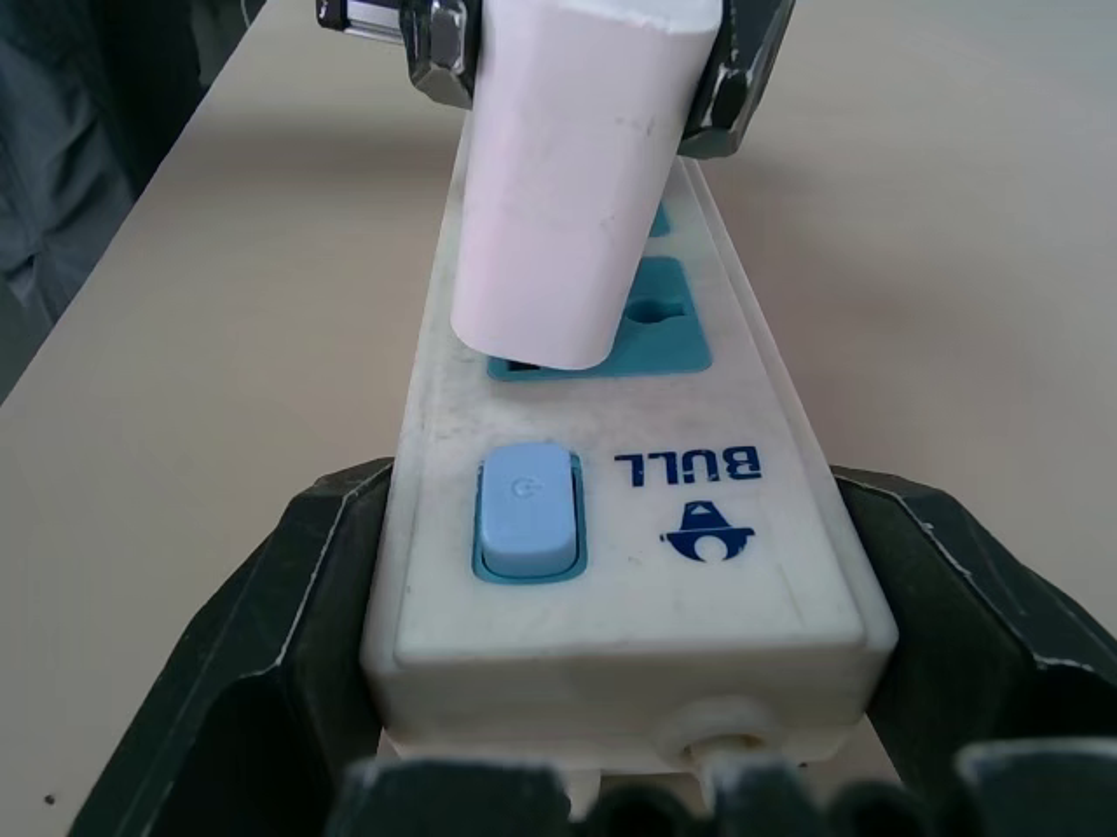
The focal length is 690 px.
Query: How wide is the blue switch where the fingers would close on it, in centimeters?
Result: 1.2
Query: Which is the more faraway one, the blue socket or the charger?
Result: blue socket
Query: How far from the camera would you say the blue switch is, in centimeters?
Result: 7.7
